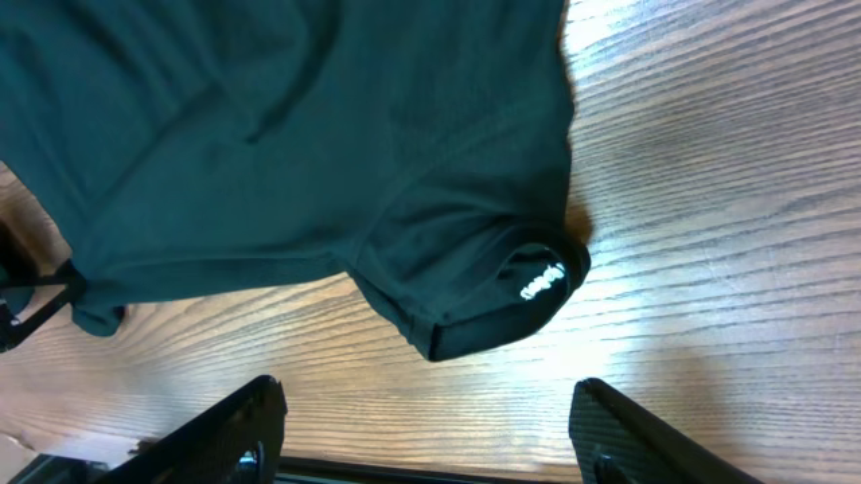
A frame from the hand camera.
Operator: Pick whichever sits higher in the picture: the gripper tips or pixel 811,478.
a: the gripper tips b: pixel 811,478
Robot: a: the gripper tips
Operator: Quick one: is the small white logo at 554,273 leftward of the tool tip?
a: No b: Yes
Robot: a: No
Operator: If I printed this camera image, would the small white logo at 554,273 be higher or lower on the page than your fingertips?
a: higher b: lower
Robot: a: higher
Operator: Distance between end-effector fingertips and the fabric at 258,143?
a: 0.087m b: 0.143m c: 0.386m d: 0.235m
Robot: d: 0.235m
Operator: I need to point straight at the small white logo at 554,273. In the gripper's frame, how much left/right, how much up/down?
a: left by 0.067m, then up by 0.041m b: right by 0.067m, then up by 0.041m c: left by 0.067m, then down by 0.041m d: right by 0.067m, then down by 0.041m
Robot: d: right by 0.067m, then down by 0.041m
